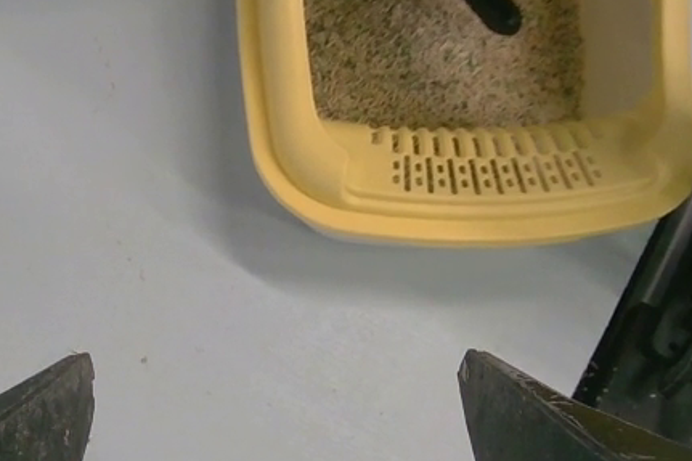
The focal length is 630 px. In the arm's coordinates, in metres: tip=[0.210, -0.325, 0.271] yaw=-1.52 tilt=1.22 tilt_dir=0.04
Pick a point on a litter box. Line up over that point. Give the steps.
Litter box: at (602, 169)
Where the gripper would land: (272, 453)
Offset right in the image ≈ 0.189 m
Offset up in the image ≈ 0.148 m
Image right, in the arm's axes = (cos(yaw), sin(yaw)) = (cos(-1.52), sin(-1.52)) = (0.051, -0.999)
Image up, in the arm's axes = (-sin(yaw), cos(yaw)) = (0.999, 0.051)
Move = offset right * image right + offset up * image up = 0.189 * (0.051, -0.999) + 0.148 * (0.999, 0.051) = (0.157, -0.181) m
Goal = tip + move = (0.210, -0.325) + (0.157, -0.181) = (0.367, -0.506) m
Length of the move = sqrt(0.157^2 + (-0.181)^2) = 0.240 m
Lined up already (within 0.02 m)? 0.240 >= 0.02, so no
